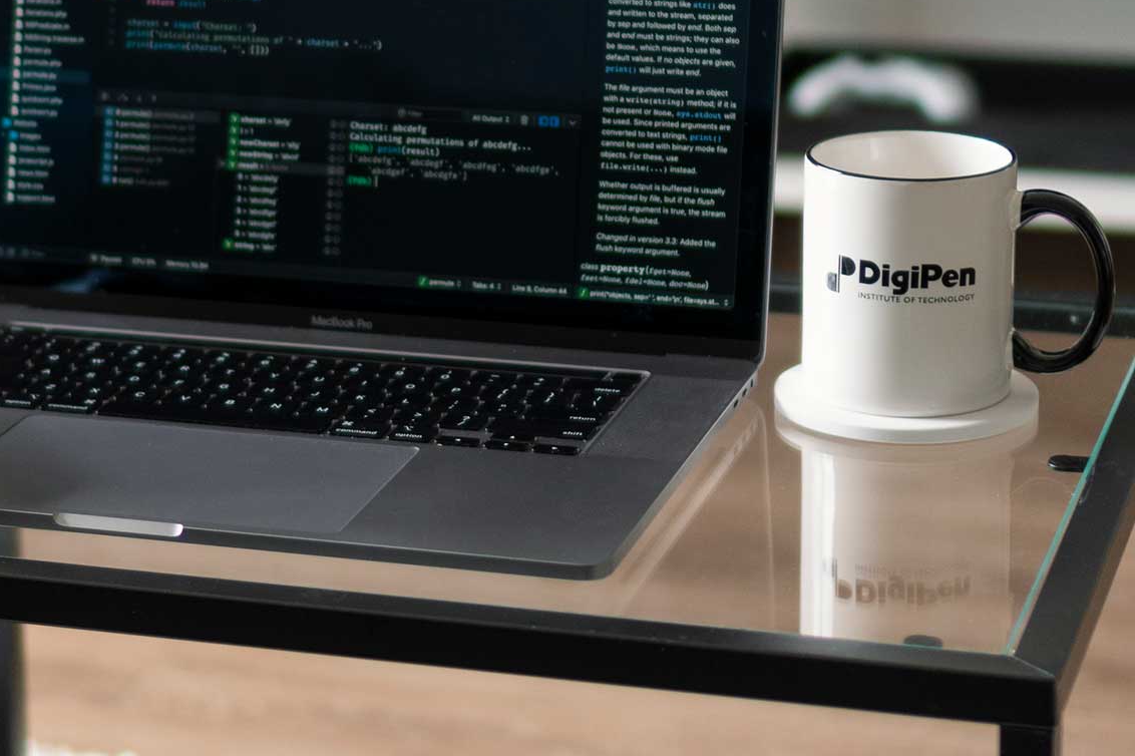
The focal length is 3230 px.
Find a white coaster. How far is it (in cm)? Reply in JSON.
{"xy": [904, 427], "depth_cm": 121.0}
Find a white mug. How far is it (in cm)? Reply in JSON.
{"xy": [923, 272], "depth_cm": 120.3}
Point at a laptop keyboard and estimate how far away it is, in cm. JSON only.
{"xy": [282, 389], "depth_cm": 127.0}
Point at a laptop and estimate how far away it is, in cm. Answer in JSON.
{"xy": [351, 150], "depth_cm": 133.7}
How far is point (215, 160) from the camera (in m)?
1.352
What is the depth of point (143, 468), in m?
1.191
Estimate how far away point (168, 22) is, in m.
1.353
